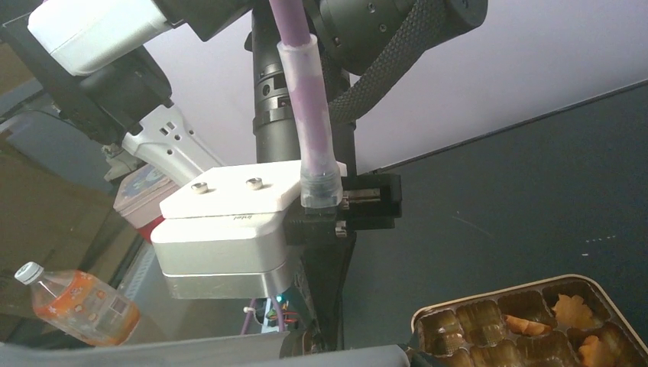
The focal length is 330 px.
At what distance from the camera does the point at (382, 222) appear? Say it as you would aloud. fifteen centimetres
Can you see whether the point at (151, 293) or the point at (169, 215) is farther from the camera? the point at (151, 293)
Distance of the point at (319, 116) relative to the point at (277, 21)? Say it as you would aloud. three centimetres
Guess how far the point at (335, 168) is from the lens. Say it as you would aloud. ten centimetres
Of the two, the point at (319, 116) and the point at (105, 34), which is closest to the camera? the point at (319, 116)
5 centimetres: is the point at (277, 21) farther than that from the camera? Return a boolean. true
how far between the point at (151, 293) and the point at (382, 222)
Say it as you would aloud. sixty-nine centimetres
